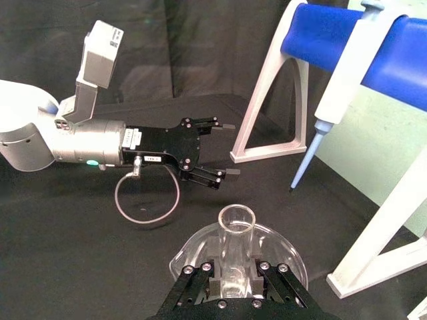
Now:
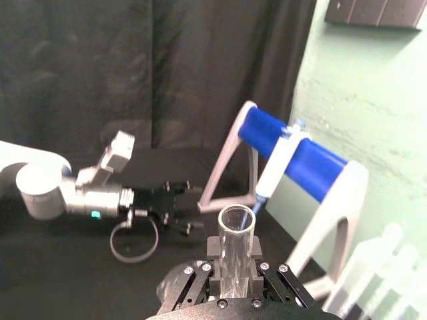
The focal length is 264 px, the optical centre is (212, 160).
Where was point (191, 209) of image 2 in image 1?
[222, 160]
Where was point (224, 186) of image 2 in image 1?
[261, 132]
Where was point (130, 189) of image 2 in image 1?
[136, 129]
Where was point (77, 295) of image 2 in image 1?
[75, 268]
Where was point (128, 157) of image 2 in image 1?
[112, 58]
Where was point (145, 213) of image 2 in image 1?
[158, 160]
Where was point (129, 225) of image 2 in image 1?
[136, 175]
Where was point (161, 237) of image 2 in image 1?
[184, 192]
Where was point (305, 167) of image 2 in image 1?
[402, 64]
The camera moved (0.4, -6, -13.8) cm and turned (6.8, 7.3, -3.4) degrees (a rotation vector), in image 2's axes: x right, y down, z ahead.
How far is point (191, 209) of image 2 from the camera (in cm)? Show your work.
In image 1: (222, 160)
Lens distortion: small
Corrected for the turn = (222, 160) rotated by (-6.8, -7.3, 3.4) degrees = (187, 191)
Disparity in y = 191 - 209 = -18 px
Pixels from centre = 191 - 160 = 31 px
Depth = (focal length * move down - pixels from centre * move ahead) / disparity = (264 * (-6) - 31 * (-13.8)) / (-18) = (-1584 - (-427.8)) / (-18) = -1156.2 / (-18) = 64.2 cm
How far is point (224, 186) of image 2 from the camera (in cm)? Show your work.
In image 1: (261, 132)
Lens distortion: small
Corrected for the turn = (261, 132) rotated by (-6.8, -7.3, 3.4) degrees = (227, 166)
Disparity in y = 166 - 186 = -20 px
Pixels from centre = 166 - 160 = 6 px
Depth = (focal length * move down - pixels from centre * move ahead) / disparity = (264 * (-6) - 6 * (-13.8)) / (-20) = (-1584 - (-82.8)) / (-20) = -1501.2 / (-20) = 75.1 cm
